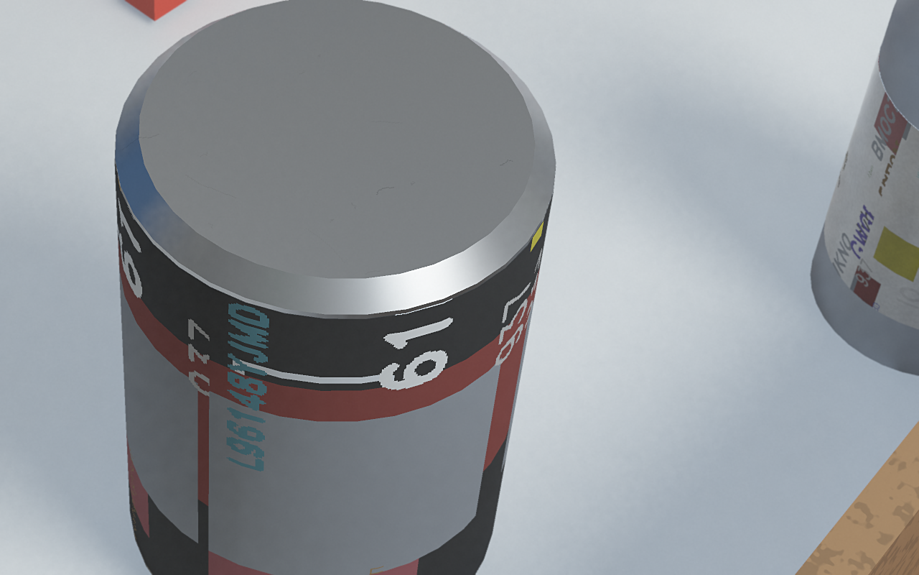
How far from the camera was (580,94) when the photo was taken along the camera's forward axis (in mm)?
529

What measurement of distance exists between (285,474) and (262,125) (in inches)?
2.37

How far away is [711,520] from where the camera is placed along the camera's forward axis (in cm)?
44.8

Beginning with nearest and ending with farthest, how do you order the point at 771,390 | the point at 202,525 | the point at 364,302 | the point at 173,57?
the point at 364,302, the point at 173,57, the point at 202,525, the point at 771,390

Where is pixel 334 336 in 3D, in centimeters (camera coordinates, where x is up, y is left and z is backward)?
(-0.8, 2.0, -34.1)

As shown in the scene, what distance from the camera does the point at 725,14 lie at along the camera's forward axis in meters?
0.554

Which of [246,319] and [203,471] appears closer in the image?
[246,319]

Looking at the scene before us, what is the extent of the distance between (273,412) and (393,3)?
21.0 centimetres

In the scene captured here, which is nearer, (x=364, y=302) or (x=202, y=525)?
(x=364, y=302)

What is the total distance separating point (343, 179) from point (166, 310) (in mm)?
36

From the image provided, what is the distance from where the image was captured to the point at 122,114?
0.361m

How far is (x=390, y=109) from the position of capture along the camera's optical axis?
362 millimetres

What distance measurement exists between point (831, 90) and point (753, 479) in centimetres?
12.5

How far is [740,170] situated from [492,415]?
15.6 cm

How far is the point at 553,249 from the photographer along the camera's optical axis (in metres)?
0.494

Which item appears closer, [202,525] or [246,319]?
[246,319]

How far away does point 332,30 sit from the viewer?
0.374 meters

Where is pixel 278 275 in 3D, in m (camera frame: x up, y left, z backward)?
(0.002, 0.028, -0.337)

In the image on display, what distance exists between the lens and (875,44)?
1.808 ft

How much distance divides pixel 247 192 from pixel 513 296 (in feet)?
0.157

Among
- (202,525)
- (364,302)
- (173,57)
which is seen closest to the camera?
(364,302)

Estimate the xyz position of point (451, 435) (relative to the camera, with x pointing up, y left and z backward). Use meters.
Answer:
(-0.026, 0.001, -0.373)

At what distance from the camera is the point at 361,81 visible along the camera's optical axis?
1.201 ft
